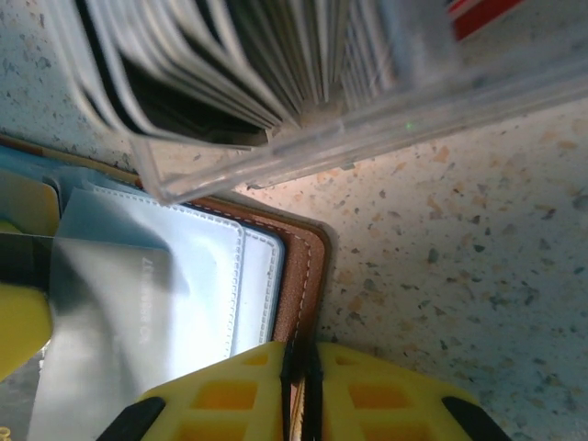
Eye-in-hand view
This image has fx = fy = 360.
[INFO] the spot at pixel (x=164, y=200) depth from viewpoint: 99 mm
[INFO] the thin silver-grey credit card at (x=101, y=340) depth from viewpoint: 109 mm
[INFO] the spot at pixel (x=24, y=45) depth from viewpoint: 113 mm
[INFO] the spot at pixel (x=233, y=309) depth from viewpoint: 94 mm
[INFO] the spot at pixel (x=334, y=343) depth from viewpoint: 92 mm
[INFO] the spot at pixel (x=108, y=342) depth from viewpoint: 108 mm
